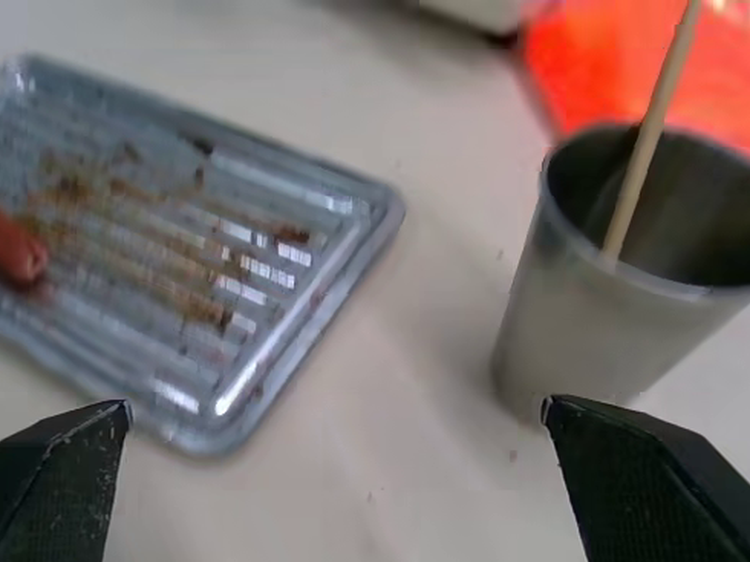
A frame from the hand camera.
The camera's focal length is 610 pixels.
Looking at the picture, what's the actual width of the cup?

2.3 in

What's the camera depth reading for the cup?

5.3 in

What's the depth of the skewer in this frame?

6.0 in

